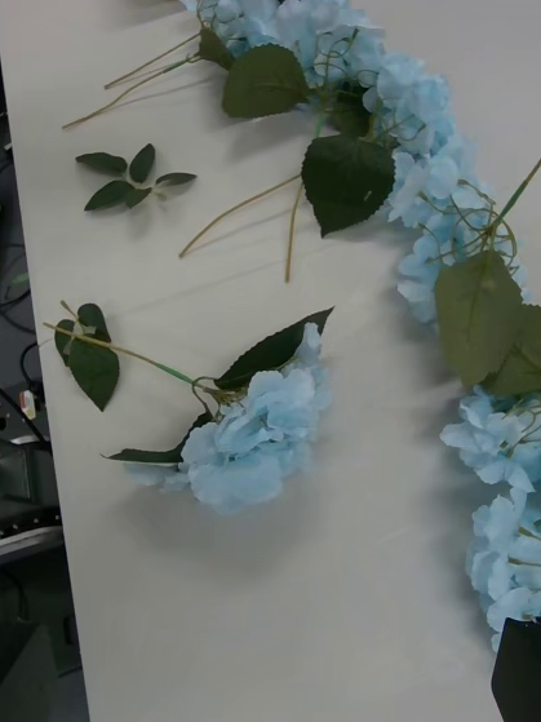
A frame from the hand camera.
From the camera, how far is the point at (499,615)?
33 cm
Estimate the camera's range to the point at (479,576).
33 cm
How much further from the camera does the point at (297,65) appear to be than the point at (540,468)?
18 cm
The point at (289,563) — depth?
40 cm
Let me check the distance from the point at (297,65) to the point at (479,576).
51 cm
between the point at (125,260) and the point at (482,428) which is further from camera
The point at (125,260)
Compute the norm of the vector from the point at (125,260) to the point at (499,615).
46 cm
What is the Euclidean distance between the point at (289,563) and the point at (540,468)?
20 cm
